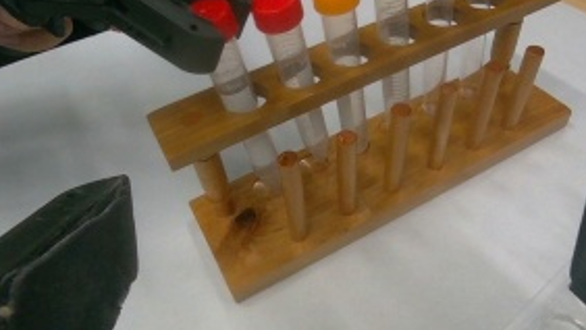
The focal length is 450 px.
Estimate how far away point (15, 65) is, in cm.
41.8
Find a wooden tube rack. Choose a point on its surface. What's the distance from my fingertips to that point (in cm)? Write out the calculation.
Where the fingertips would meet: at (342, 194), depth ≈ 11.2 cm
Wooden tube rack: at (267, 245), depth ≈ 24.0 cm
Ahead = object depth − fingertip depth = 24.0 − 11.2 = 12.8 cm
Right of the fingertips ≈ -3.0 cm
Down from the fingertips ≈ 3.5 cm
Distance = √(ahead² + right² + down²) = √(12.8² + (-3.0)² + 3.5²) = 13.6 cm
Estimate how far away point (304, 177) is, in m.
0.27
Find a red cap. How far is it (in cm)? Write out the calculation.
Pixel: (279, 13)
Edge pixels: (254, 7), (302, 7)
Apparent span = 302 − 254 = 48 px
Real span ≈ 1.9 cm
Distance from the camera = focal length × real span ÷ apparent span = 450 × 1.9 ÷ 48 = 17.8 cm
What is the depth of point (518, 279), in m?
0.23
